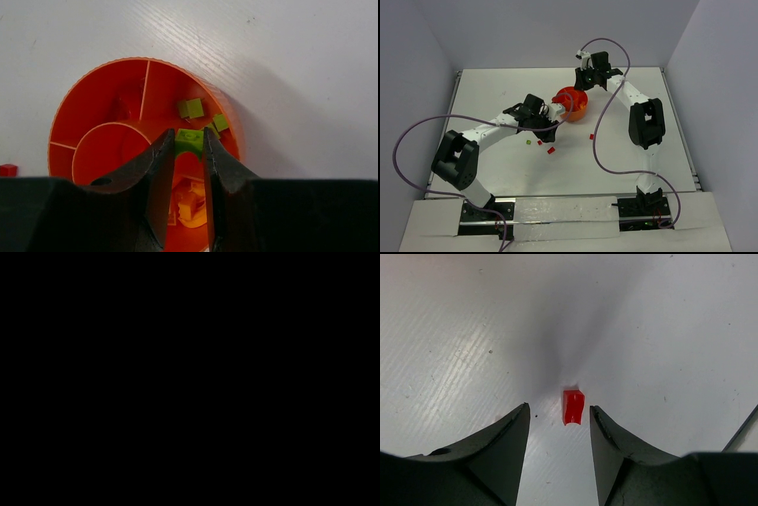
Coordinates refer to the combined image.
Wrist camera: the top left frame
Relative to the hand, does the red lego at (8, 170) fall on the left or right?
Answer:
left
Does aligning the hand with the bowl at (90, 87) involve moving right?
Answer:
no
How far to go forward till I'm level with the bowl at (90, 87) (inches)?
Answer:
2.1 inches
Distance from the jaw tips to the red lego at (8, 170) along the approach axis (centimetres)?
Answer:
5.3 centimetres
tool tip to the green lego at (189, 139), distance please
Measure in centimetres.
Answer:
0.4 centimetres
